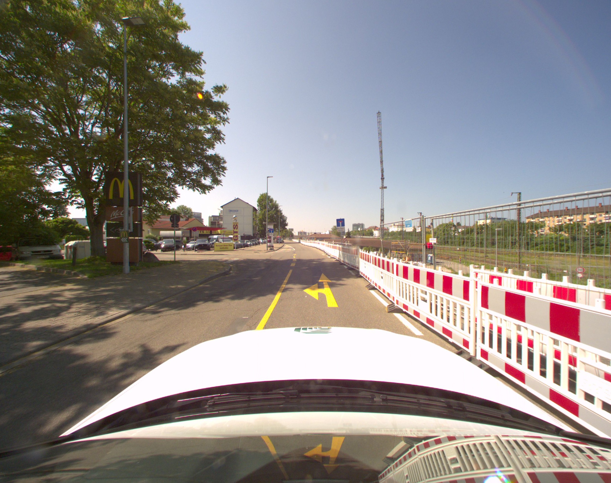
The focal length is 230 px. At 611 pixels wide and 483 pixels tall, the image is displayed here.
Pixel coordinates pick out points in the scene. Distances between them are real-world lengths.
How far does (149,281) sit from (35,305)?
9.88 ft

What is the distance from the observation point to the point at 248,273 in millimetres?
11060

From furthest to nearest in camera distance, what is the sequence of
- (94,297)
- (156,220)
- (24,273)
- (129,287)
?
(156,220) > (24,273) > (129,287) > (94,297)

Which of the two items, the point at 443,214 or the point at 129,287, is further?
the point at 129,287

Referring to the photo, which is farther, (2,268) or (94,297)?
(2,268)

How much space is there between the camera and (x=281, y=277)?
929 centimetres

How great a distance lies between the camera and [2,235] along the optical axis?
43.1 feet

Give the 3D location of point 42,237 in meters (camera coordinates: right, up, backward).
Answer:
(-17.96, 0.18, -15.34)

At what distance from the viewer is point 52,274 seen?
9173 millimetres

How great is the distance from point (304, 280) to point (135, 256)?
8.26m

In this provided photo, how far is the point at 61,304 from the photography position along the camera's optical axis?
5.31 m

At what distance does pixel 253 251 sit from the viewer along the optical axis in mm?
30405

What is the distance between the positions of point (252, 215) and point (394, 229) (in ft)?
248

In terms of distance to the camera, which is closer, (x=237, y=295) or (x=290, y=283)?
(x=237, y=295)

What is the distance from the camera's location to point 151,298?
622 cm

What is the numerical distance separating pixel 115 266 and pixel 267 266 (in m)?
6.88

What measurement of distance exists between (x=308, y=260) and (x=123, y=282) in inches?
421

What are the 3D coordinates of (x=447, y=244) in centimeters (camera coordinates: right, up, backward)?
(253, -8, -418)

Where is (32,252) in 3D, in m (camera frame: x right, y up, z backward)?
(-17.24, -0.79, -14.23)

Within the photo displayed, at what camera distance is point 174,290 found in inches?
281

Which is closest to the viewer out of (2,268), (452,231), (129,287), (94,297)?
(452,231)

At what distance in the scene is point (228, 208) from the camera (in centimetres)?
7771

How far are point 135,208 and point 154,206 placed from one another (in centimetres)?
441
